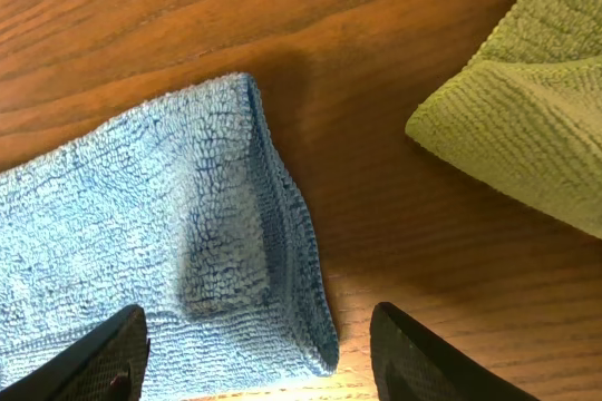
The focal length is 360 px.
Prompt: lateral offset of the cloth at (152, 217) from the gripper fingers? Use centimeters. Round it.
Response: 4 centimeters left

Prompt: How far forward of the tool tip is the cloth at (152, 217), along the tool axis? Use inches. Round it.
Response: 2 inches

